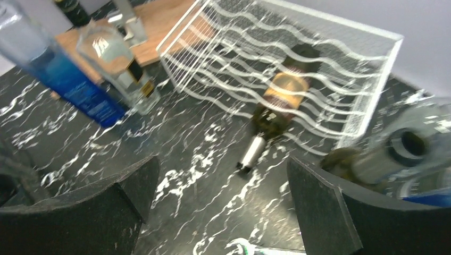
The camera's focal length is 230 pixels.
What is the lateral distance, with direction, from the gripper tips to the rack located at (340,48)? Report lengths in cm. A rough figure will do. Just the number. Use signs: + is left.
-23
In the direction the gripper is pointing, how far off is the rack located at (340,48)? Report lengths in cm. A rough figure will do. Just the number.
32
